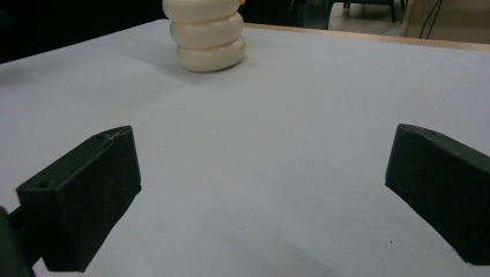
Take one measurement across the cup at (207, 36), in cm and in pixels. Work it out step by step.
Actual size ≈ 9.3 cm
Opposite edges: (171, 36), (240, 36)
Size in pixels = 240 - 171 = 69 px
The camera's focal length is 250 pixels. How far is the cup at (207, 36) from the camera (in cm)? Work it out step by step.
Distance = focal length * actual size / size in pixels = 250 * 9.3 / 69 = 33.7 cm
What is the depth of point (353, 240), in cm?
13.6
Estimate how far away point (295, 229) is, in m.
0.146
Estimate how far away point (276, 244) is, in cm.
13.9
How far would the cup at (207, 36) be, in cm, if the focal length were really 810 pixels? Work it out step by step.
Distance = focal length * actual size / size in pixels = 810 * 9.3 / 69 = 109.2 cm
